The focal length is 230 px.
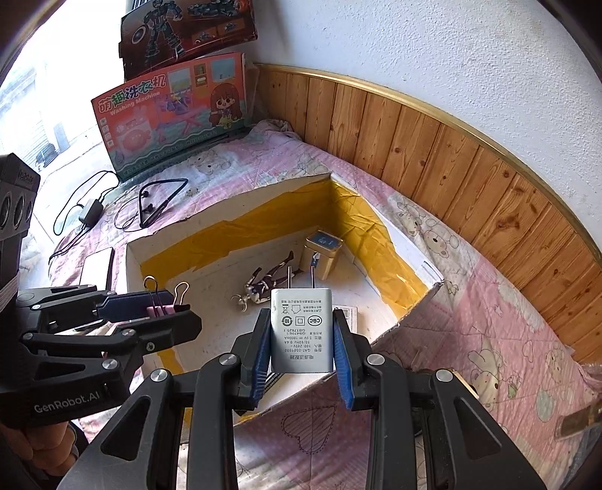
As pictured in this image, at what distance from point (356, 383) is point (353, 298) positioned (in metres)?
0.260

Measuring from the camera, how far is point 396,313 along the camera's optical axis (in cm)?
29.6

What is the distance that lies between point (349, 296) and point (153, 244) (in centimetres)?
27.3

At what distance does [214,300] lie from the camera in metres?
0.296

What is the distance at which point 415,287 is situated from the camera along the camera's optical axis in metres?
0.250

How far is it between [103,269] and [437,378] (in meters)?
0.549

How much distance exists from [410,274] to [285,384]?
19.9 cm

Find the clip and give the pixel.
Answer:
(162,310)

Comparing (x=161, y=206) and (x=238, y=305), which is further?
(x=161, y=206)

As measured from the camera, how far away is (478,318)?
278 millimetres

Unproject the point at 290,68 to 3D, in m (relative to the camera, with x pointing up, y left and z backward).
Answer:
(0.521, 0.021, -0.481)

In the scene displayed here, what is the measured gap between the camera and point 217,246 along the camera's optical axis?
29.2cm

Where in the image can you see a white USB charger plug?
(302, 332)

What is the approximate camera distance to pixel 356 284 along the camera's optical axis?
33.5cm

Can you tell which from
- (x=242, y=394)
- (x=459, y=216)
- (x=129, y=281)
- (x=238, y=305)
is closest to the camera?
(x=242, y=394)

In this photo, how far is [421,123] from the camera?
1.204ft

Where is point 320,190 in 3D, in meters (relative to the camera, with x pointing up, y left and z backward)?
(0.095, -0.030, -0.316)

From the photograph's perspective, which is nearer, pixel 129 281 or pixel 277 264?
pixel 129 281

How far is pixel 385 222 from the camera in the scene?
26.6 cm
